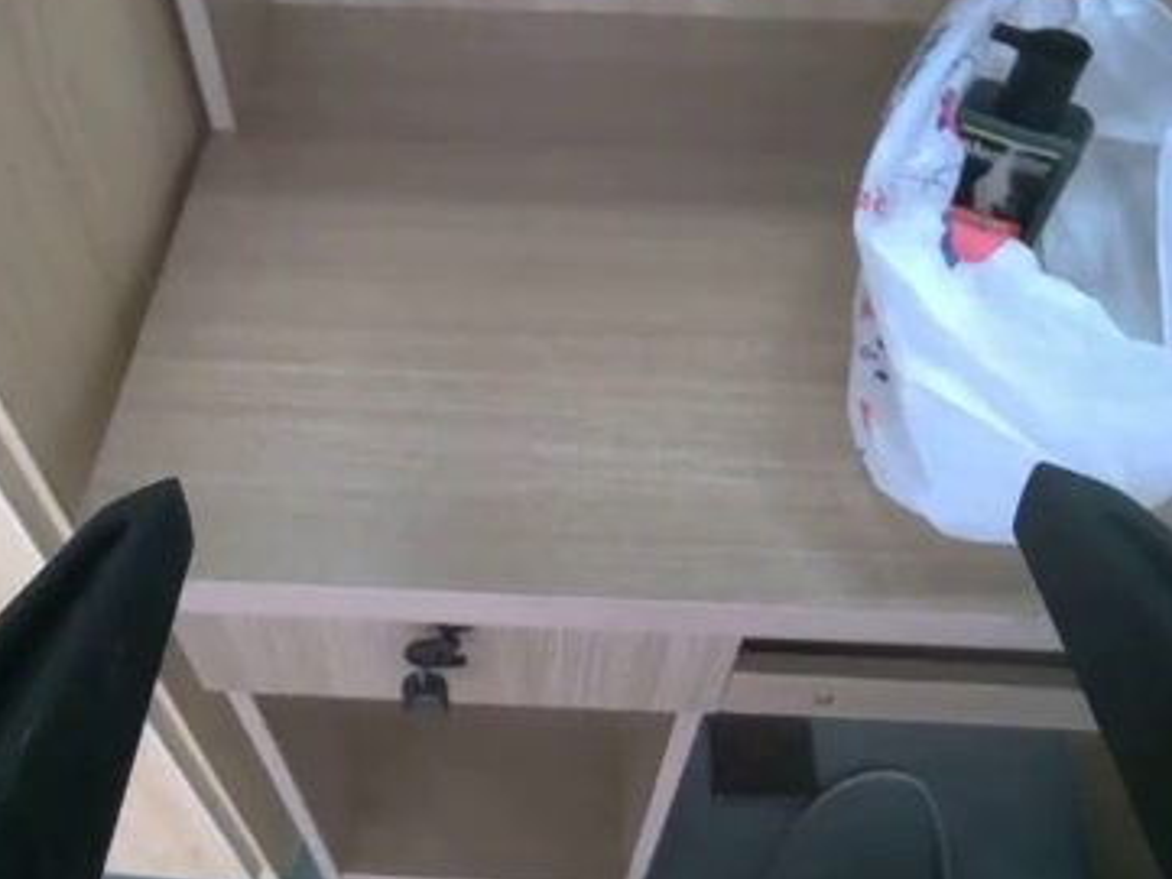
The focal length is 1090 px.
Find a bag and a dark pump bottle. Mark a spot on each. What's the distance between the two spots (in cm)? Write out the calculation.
Bag: pixel (1124, 361), depth ≈ 41.8 cm
Dark pump bottle: pixel (1024, 124), depth ≈ 52.1 cm
Offset in the image plane ≈ 13.4 cm
Depth offset = 52.1 − 41.8 = 10.3 cm
Distance = √(offset in the image plane² + depth offset²) = √(13.4² + 10.3²) = 16.9 cm
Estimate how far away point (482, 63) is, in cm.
72.0
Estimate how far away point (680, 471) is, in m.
0.526
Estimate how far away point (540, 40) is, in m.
0.735
